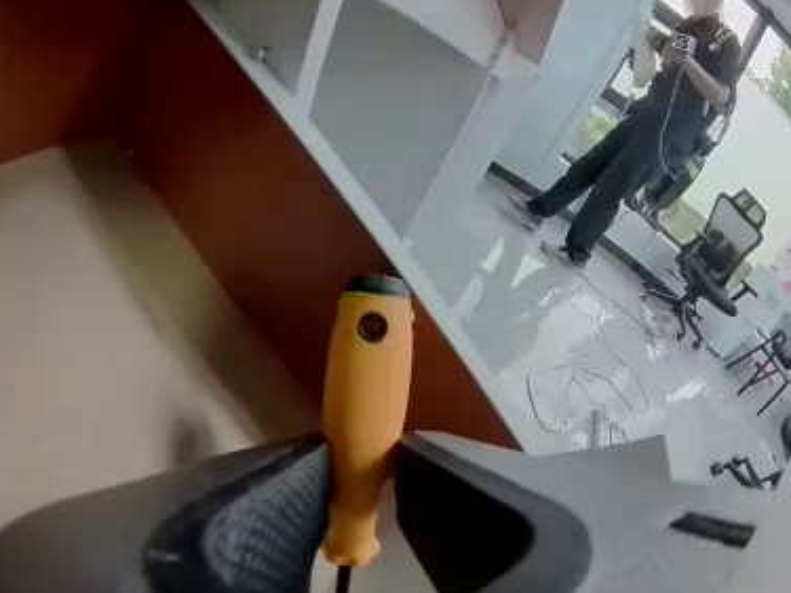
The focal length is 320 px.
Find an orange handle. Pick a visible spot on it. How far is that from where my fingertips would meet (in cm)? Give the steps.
Where the fingertips would meet: at (377, 424), depth ≈ 11.0 cm
Orange handle: at (368, 374), depth ≈ 9.3 cm
Forward = object depth - fingertip depth = 9.3 - 11.0 = -1.7 cm
Right of the fingertips ≈ -0.4 cm
Down from the fingertips ≈ -2.5 cm
Total distance = √(forward² + right² + down²) = √((-1.7)² + (-0.4)² + (-2.5)²) = 3.0 cm
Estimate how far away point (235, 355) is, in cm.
15.3
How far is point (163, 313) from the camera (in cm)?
13.9
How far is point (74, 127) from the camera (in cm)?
12.6
